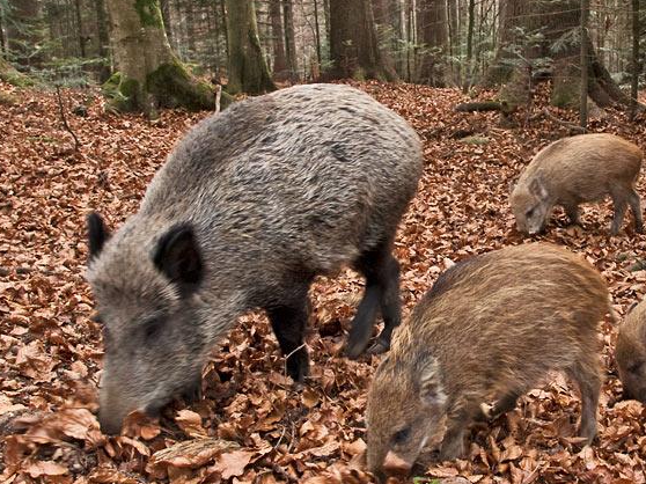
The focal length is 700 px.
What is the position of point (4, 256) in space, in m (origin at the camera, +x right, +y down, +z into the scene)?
(-3.17, 0.15, 7.16)

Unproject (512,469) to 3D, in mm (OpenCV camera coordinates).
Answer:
(1122, 1349, 4061)

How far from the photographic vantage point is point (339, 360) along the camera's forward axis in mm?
5480

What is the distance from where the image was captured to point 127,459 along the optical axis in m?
3.96

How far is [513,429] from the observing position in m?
4.58

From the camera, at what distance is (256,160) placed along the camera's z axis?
4714 millimetres

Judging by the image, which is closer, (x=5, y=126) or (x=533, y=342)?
(x=533, y=342)

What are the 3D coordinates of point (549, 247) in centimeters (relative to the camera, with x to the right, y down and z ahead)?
(153, 4, 466)

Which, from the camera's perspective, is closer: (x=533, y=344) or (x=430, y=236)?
(x=533, y=344)

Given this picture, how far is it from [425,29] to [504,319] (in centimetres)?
2319

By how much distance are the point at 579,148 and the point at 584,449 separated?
6.11 m

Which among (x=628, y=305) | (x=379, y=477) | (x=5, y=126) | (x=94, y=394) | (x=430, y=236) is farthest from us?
(x=5, y=126)

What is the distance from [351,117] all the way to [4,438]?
307cm

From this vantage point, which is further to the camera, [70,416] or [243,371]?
[243,371]

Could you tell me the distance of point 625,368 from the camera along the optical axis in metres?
5.09

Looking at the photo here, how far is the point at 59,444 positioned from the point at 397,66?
83.6 ft

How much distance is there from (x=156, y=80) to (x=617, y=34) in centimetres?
1752

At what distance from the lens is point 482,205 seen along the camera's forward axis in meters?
10.1

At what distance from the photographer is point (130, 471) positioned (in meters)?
3.86

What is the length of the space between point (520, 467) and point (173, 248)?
2425mm

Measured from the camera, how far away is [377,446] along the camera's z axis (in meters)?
3.71

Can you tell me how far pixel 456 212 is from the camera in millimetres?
9810

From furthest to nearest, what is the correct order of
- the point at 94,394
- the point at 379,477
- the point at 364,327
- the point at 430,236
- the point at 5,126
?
the point at 5,126, the point at 430,236, the point at 364,327, the point at 94,394, the point at 379,477
